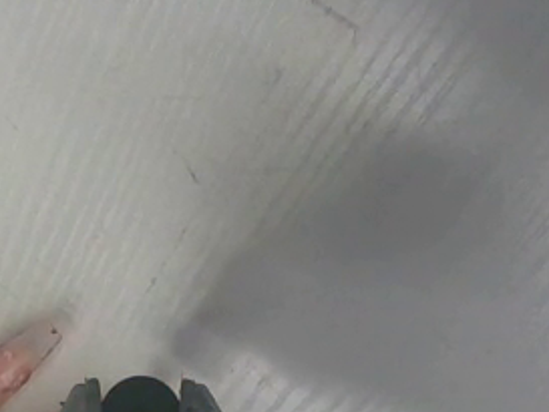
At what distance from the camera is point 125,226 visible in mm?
178

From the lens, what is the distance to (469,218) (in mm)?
161

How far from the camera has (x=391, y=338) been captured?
168 millimetres

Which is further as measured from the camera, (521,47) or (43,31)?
(43,31)

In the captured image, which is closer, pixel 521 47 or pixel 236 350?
pixel 521 47

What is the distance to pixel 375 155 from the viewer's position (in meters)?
0.163

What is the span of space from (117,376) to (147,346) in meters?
0.012

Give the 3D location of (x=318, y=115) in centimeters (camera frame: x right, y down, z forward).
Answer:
(0.8, -1.8, 16.4)

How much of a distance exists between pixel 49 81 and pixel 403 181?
81mm

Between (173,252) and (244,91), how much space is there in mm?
38

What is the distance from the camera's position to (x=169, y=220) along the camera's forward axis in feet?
0.575

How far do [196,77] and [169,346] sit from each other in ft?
0.200

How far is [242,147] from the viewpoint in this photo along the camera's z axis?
16.9 cm

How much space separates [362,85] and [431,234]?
0.032 m

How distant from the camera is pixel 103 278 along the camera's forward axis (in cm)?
18.1

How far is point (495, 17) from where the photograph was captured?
15.4 cm

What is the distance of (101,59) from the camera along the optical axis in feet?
0.569

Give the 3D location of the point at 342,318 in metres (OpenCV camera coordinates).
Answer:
(0.014, 0.024, 0.169)

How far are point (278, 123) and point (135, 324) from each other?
57mm

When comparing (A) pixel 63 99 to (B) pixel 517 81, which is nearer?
(B) pixel 517 81

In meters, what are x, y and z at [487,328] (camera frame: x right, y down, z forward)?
(0.042, 0.025, 0.163)
